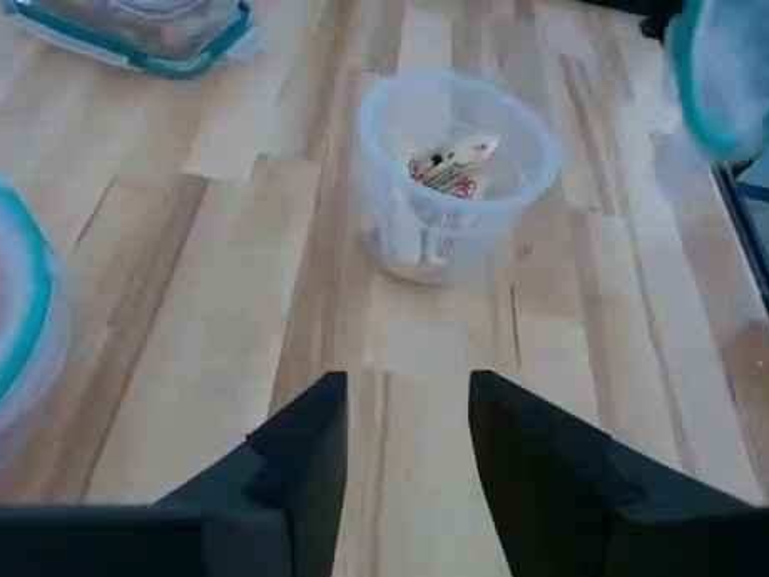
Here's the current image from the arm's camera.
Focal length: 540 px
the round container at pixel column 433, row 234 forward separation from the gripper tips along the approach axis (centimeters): 20
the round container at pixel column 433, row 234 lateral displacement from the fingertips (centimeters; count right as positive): +3
